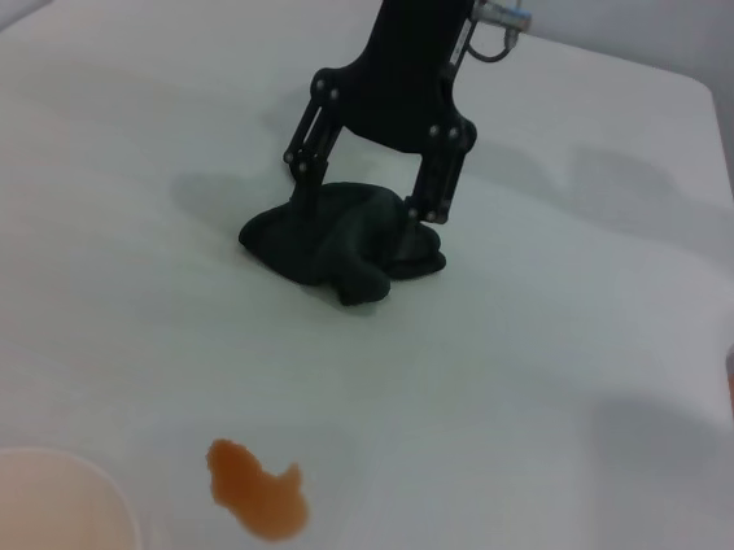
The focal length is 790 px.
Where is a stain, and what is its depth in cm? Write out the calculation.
Pixel: (269, 505)
Opposite edges: (211, 477), (308, 512)
Size in the image = sqrt((308 - 211)^2 + (512 - 477)^2) = 103 px
True size ≈ 4.6 cm
Depth = focal length * true size / size in the image = 790 * 4.6 / 103 = 35.3 cm
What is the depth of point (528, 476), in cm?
38.3
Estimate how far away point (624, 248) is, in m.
0.546
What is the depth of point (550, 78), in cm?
74.4
